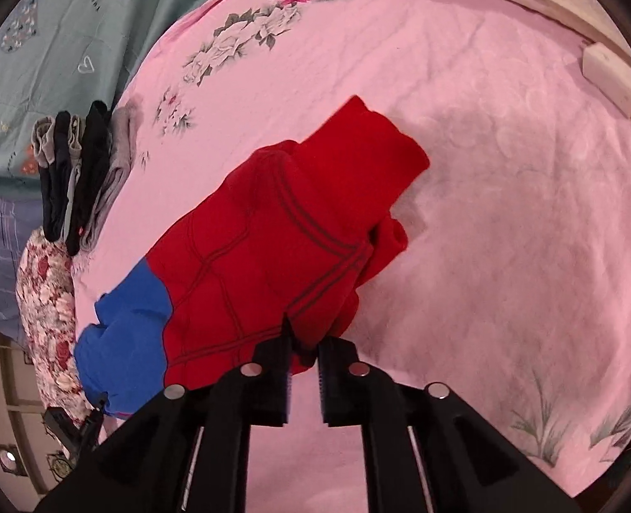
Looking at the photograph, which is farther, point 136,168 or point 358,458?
point 136,168

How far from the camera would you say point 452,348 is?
0.089 meters

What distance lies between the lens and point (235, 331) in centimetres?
15.0

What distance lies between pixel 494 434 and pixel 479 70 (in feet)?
0.613

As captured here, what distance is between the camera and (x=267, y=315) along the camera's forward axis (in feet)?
0.456

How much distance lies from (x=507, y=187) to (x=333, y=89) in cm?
13.5

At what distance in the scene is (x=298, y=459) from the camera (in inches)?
4.20

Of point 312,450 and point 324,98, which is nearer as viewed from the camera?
point 312,450

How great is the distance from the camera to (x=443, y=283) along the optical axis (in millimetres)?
99

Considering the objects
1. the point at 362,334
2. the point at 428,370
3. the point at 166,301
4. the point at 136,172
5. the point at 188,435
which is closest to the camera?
the point at 188,435

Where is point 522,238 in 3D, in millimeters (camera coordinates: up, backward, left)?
(8, -84, -90)

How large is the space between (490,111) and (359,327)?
0.137m

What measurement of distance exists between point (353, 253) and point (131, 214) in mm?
349

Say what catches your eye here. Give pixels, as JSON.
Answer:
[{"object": "floral quilt", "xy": [45, 309]}, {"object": "white box", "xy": [612, 79]}]

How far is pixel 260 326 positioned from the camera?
14.1cm

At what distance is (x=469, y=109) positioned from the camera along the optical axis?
0.108 m

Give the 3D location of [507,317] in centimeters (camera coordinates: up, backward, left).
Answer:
(-2.4, -8.0, -7.8)

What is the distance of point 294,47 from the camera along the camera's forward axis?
7.59 inches
